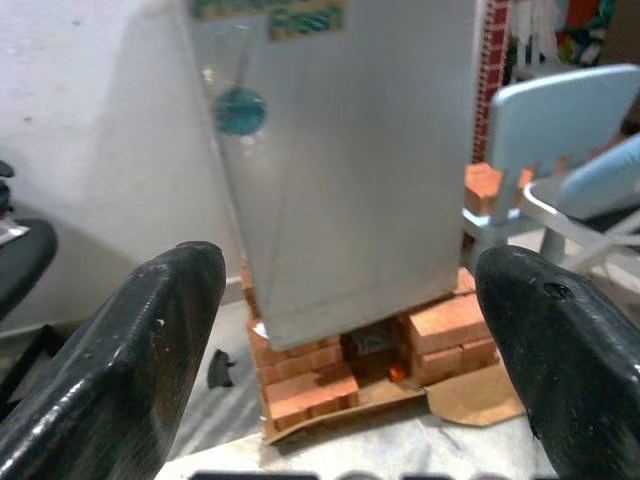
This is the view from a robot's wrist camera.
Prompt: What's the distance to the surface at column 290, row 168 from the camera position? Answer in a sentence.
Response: It's 62.4 cm away.

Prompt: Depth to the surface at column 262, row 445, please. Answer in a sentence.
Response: I'd say 86.5 cm.

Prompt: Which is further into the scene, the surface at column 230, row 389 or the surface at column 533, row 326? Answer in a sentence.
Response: The farther one is the surface at column 230, row 389.

